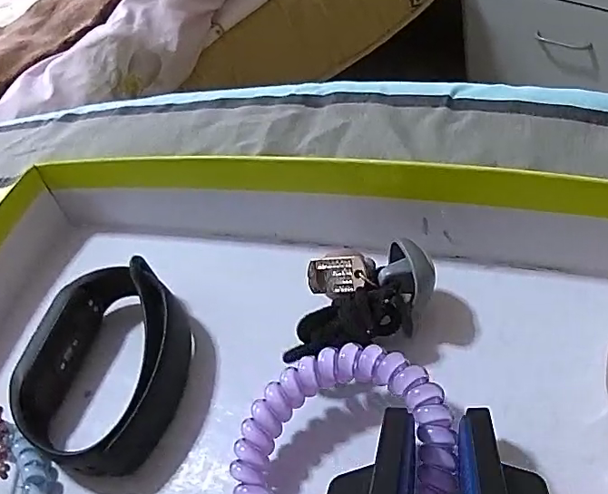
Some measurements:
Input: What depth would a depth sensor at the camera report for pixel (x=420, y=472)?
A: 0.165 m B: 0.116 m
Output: B: 0.116 m
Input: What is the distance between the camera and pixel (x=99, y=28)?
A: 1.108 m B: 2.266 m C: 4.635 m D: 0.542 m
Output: D: 0.542 m
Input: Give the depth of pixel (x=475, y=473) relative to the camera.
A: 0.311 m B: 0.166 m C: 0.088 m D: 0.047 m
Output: C: 0.088 m
